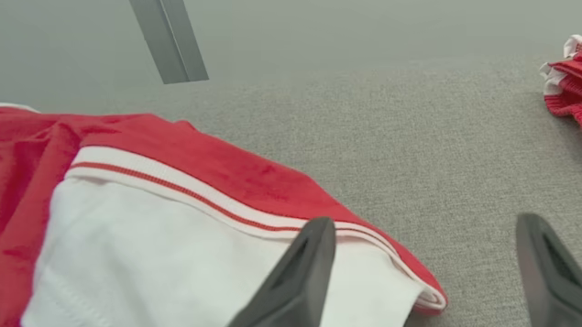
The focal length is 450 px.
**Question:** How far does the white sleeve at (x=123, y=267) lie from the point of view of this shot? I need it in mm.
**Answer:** 162 millimetres

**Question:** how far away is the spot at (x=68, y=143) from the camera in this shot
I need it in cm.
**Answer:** 21.4 centimetres

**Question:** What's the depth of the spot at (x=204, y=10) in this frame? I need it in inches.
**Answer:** 28.5 inches

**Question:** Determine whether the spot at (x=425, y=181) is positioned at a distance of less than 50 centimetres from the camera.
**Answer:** Yes

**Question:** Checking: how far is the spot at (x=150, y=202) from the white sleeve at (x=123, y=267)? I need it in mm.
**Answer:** 27 millimetres

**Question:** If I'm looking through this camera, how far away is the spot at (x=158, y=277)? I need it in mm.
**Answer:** 158 millimetres

